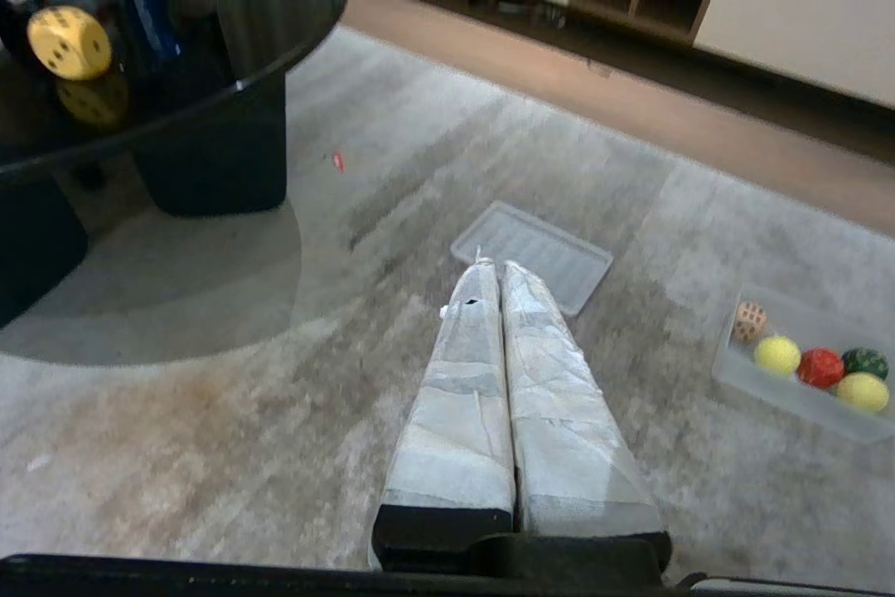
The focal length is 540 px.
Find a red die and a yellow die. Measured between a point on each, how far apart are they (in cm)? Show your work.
Red die: pixel (820, 371), depth ~ 85.2 cm
Yellow die: pixel (65, 31), depth ~ 51.8 cm
Gap in the image plane ~ 103.5 cm
Depth gap = 85.2 - 51.8 = 33.4 cm
Total distance = sqrt(gap in the image plane**2 + depth gap**2) = sqrt(103.5**2 + 33.4**2) = 108.8 cm
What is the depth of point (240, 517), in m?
0.70
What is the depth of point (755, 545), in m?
0.72
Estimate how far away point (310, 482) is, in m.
0.73
